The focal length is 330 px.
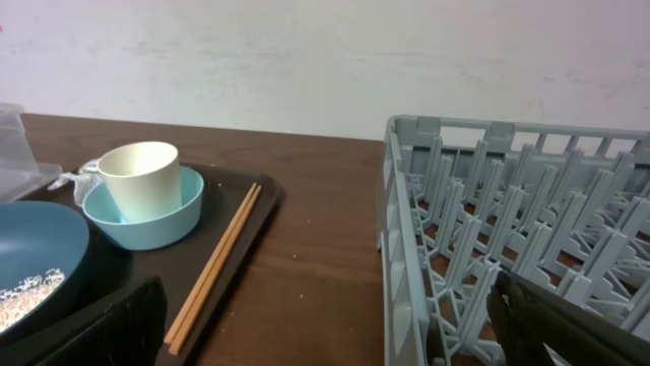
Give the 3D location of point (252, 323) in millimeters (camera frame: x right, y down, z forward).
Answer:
(-59, 120, 276)

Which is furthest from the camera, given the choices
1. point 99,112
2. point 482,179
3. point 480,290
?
point 99,112

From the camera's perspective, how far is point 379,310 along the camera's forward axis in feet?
0.962

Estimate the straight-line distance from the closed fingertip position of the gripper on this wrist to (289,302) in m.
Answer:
0.218

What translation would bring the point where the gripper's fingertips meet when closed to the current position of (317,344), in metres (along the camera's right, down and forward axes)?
(-0.004, 0.095, 0.168)

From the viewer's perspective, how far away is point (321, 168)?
519 mm

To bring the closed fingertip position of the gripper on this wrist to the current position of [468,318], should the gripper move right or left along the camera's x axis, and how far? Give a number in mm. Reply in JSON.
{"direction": "right", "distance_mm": 109}

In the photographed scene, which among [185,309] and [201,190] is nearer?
[185,309]

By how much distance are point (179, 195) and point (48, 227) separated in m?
0.125

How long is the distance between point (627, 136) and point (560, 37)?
18.7cm

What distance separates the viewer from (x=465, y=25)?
503 millimetres

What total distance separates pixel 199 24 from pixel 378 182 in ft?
1.338

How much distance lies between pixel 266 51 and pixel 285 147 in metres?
0.168

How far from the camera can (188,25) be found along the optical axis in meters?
0.561

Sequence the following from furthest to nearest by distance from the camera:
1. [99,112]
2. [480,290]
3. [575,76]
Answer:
[99,112] > [575,76] > [480,290]

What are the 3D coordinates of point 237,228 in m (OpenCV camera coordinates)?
(-0.096, 0.053, 0.375)

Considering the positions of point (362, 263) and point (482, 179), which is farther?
point (482, 179)

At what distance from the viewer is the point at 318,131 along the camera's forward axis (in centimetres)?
62.3

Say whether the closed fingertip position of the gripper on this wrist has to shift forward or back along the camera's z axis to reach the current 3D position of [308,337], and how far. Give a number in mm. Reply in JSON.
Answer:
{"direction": "forward", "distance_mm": 173}

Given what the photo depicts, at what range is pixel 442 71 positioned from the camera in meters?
0.539

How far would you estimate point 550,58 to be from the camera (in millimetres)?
505

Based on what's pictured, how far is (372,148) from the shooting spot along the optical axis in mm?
586

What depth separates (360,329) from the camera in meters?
0.275

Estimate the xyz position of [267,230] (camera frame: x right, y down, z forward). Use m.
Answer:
(-0.063, 0.057, 0.383)

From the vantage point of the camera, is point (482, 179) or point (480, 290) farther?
point (482, 179)

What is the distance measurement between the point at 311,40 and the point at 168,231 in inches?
14.93

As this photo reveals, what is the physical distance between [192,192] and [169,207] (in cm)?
3.7
